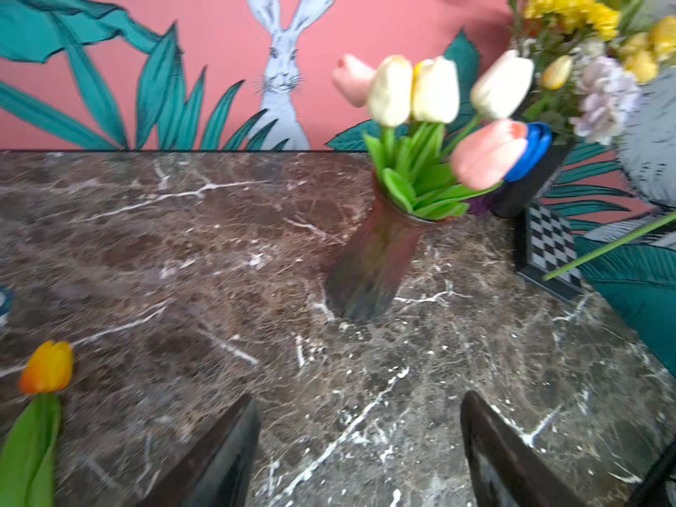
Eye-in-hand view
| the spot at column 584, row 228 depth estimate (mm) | 683 |
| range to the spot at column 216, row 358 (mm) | 352 |
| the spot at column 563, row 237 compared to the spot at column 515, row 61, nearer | spot at column 515, row 61 |
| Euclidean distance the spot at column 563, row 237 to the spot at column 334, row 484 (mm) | 680 |
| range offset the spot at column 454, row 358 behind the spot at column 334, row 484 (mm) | 118 |
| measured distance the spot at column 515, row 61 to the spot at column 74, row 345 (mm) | 484 |
